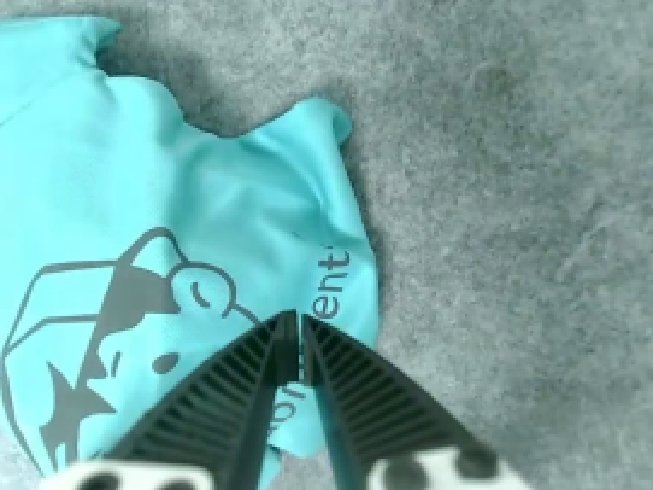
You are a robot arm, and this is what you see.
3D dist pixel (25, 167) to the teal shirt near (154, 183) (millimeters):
54
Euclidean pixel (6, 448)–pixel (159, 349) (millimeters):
197
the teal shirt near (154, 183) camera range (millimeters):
180
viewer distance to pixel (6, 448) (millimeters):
284
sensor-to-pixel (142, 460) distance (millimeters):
78
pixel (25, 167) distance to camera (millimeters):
185
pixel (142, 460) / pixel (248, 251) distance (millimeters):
121
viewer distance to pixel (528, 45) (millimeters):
231
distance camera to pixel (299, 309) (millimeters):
205
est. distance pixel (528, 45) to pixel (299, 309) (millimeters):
173
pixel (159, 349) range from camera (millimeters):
172
